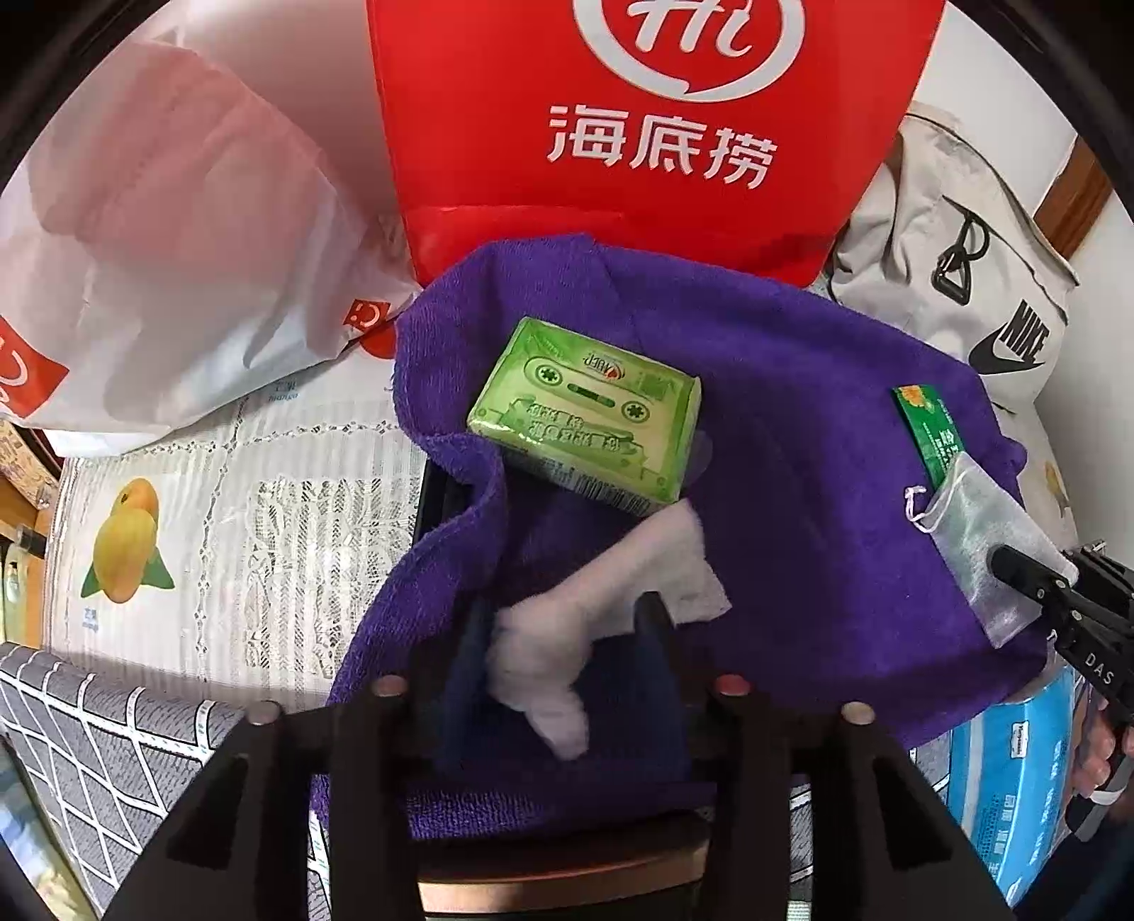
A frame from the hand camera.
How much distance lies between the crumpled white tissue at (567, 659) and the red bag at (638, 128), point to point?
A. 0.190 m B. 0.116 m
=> A
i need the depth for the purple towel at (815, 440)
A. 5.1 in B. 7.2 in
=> B
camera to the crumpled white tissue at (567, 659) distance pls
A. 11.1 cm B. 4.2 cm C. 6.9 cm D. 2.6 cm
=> A
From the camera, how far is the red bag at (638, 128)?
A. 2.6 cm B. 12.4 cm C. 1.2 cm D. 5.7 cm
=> B
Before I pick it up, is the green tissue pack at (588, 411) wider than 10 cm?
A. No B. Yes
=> A
